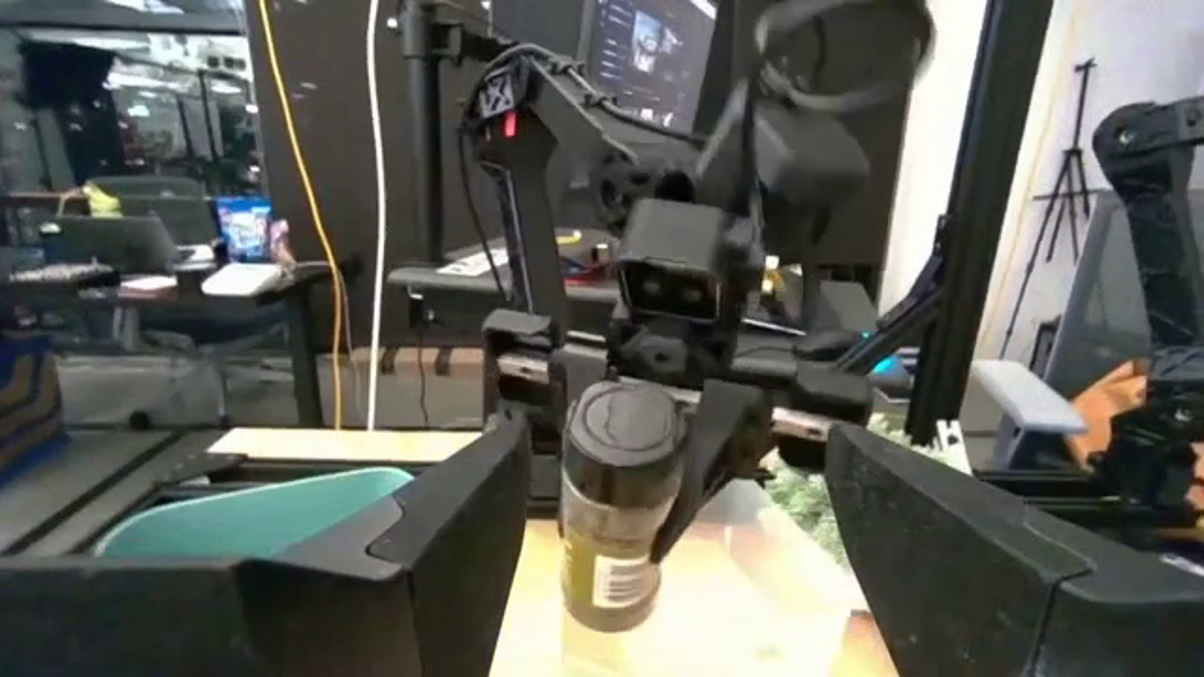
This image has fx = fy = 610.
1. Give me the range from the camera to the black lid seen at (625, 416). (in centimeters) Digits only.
21.6
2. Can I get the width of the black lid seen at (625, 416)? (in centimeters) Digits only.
3.9
